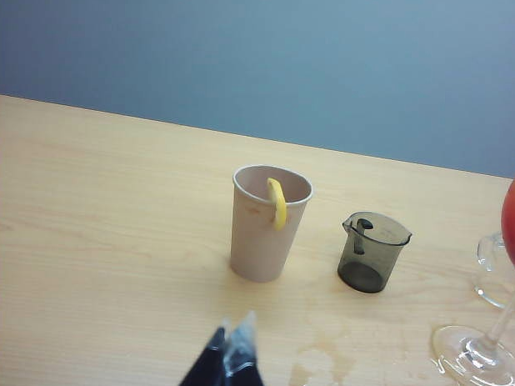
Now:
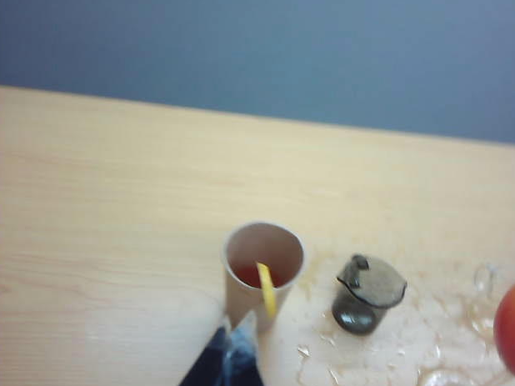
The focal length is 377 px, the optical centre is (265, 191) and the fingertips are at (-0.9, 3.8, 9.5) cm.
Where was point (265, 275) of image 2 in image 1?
[278, 188]
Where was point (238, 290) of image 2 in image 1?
[248, 211]
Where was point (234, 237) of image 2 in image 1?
[245, 172]
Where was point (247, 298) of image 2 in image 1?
[257, 219]
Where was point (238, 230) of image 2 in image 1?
[248, 168]
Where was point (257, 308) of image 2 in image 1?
[266, 240]
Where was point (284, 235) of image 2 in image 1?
[291, 175]
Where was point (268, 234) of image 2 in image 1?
[276, 173]
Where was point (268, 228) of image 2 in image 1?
[276, 170]
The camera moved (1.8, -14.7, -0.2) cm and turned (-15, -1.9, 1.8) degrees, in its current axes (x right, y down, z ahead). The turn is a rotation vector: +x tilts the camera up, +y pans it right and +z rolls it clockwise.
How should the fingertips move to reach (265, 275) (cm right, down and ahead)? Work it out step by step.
Match in image 1: (278, 188)
Lens distortion: small
Corrected for the turn = (278, 188) rotated by (15, 1.9, -1.8) degrees = (290, 86)
Parallax in y = 86 - 275 = -189 px
Pixels from centre = 86 - 191 = -105 px
Depth = (focal length · move down - pixels from centre · move ahead) / parallax = (377 · (-14.7) - (-105) · (-0.2)) / (-189) = (-5541.9 - 21) / (-189) = -5562.9 / (-189) = 29.4 cm
Right of the camera = (x - centre x) · depth / focal length = (265 - 265) · 29.4 / 377 = 0.0 cm
Down from the camera = (y - centre y) · depth / focal length = (275 - 191) · 29.4 / 377 = 6.6 cm
Offset = (right, down, depth) - fingertips = (0.0, 6.6, 29.4) - (-0.9, 3.8, 9.5) = (0.9, 2.8, 19.9) cm
Would the fingertips close on that exact spot? no
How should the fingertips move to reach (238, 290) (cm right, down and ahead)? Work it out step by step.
Match in image 1: (248, 211)
Lens distortion: small
Corrected for the turn = (248, 211) rotated by (15, 1.9, -1.8) degrees = (259, 111)
Parallax in y = 111 - 290 = -179 px
Pixels from centre = 111 - 191 = -80 px
Depth = (focal length · move down - pixels from centre · move ahead) / parallax = (377 · (-14.7) - (-80) · (-0.2)) / (-179) = (-5541.9 - 16) / (-179) = -5557.9 / (-179) = 31.0 cm
Right of the camera = (x - centre x) · depth / focal length = (238 - 265) · 31.0 / 377 = -2.2 cm
Down from the camera = (y - centre y) · depth / focal length = (290 - 191) · 31.0 / 377 = 8.1 cm
Offset = (right, down, depth) - fingertips = (-2.2, 8.1, 31.0) - (-0.9, 3.8, 9.5) = (-1.3, 4.3, 21.5) cm
Would the fingertips close on that exact spot? no
